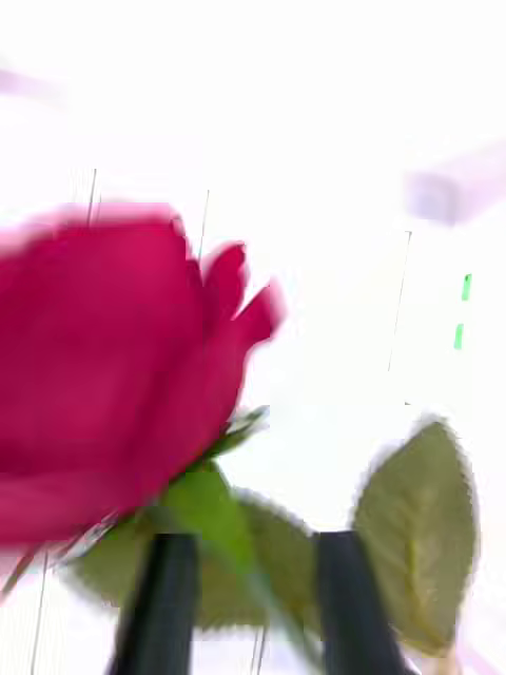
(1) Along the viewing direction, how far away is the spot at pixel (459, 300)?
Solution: About 21.9 cm.
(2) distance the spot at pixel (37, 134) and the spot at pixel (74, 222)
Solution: That's roughly 4.0 cm.
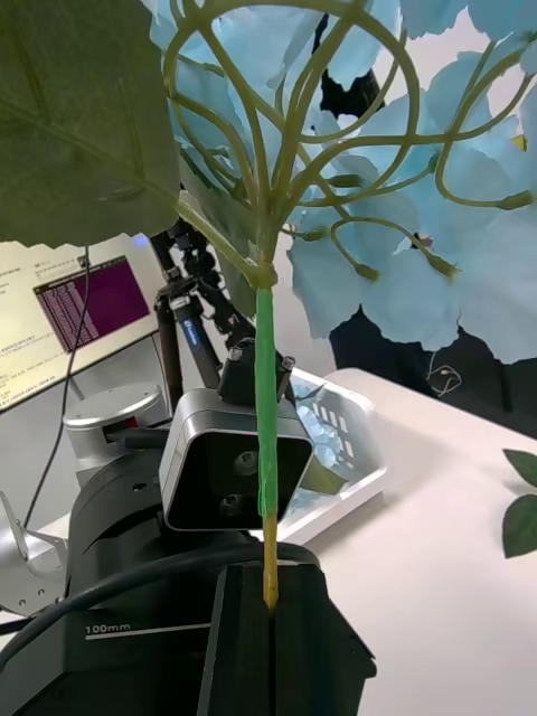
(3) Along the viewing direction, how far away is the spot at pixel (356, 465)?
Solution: About 59.3 cm.
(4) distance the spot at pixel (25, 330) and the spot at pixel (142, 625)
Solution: That's roughly 164.2 cm.
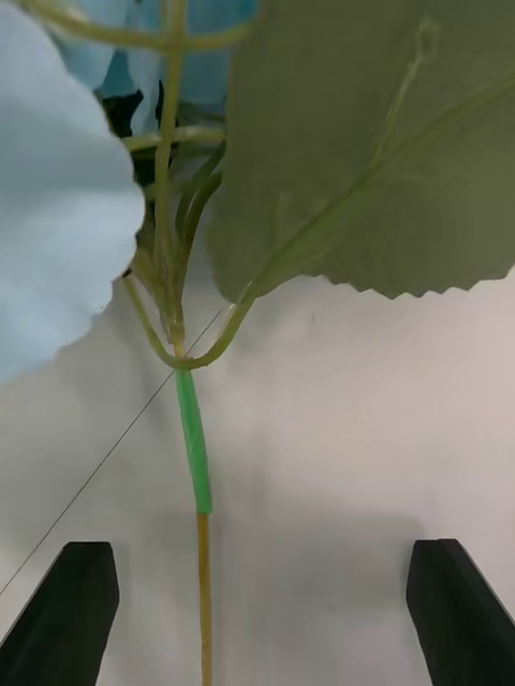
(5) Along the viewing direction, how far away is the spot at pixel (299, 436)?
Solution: About 10.7 cm.
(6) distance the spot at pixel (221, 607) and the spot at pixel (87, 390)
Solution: That's roughly 6.8 cm.
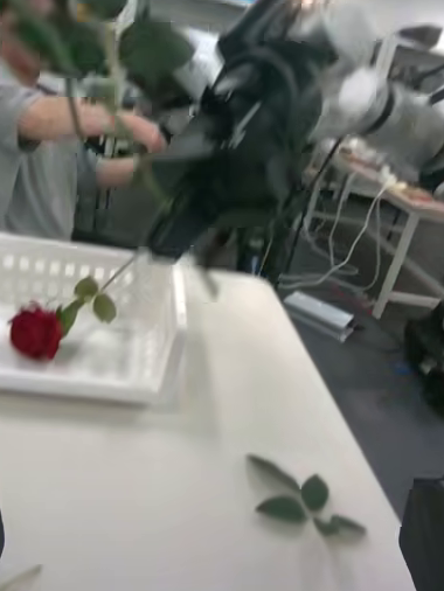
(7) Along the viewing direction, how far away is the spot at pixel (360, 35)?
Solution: About 37.3 cm.
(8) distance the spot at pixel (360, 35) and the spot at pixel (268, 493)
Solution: That's roughly 47.9 cm.
